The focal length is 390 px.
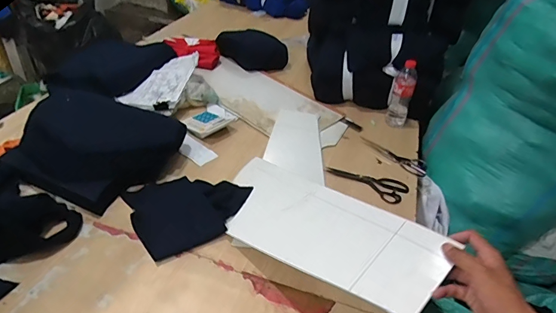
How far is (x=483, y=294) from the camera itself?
1.678 feet

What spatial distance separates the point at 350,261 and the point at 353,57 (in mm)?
811

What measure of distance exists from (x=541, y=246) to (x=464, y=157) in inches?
14.69

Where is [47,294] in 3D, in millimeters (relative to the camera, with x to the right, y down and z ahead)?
(-433, 258, 720)

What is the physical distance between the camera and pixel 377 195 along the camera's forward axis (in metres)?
1.021

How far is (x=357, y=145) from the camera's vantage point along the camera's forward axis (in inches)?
47.39

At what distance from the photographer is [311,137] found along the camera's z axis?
1.211 m

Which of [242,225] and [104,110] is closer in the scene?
[242,225]

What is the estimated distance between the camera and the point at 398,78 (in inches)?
50.01

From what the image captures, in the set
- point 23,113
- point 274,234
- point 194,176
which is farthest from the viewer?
point 23,113

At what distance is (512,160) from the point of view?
3.408 feet

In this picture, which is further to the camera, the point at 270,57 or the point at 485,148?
the point at 270,57

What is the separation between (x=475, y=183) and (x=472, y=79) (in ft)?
0.942

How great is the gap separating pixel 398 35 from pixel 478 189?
1.781ft

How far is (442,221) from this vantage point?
43.79 inches

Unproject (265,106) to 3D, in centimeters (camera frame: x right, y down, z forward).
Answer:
(-4.7, -18.9, 145.9)

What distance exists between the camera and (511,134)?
40.53 inches

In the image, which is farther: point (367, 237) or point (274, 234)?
point (274, 234)

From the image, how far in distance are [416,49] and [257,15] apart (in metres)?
1.103

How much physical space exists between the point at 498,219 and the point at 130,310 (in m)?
0.945

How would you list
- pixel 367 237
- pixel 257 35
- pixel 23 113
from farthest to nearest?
1. pixel 257 35
2. pixel 23 113
3. pixel 367 237

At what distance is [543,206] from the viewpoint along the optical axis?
1.025 meters

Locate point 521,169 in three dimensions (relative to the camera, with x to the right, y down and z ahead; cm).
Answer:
(63.4, 3.3, 102.7)
